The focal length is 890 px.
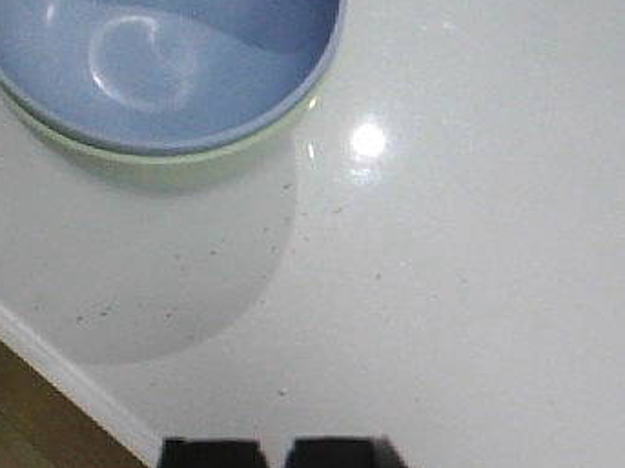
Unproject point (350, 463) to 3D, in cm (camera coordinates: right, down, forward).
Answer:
(0.5, 2.7, 10.7)

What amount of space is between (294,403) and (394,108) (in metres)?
0.138

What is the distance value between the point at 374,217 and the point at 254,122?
8.3 cm

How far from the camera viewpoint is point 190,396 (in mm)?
325

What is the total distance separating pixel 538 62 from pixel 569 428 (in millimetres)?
166

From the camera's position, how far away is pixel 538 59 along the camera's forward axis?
411mm

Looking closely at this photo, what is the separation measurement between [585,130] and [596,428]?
0.131 m

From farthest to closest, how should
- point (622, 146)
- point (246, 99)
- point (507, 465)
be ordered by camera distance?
point (622, 146)
point (246, 99)
point (507, 465)

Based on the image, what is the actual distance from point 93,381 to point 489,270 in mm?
160

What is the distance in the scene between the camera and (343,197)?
0.369m

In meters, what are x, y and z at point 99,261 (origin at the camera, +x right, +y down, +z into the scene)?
(-0.083, 0.011, 0.344)

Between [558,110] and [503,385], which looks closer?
[503,385]

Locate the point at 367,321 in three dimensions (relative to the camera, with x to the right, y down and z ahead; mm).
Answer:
(21, 34, 346)

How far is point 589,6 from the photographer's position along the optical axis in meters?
0.428

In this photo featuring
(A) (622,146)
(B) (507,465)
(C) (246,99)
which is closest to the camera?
(B) (507,465)

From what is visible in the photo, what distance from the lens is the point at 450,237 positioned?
1.201ft

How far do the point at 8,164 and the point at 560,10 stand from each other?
0.841 ft

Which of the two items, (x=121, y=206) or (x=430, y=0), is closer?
(x=121, y=206)

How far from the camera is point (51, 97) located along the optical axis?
34.0 cm

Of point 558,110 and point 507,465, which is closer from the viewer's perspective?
point 507,465

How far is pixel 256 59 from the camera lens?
0.361 m

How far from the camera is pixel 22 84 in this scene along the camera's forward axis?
32.7 cm

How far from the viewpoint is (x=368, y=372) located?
33.7 cm
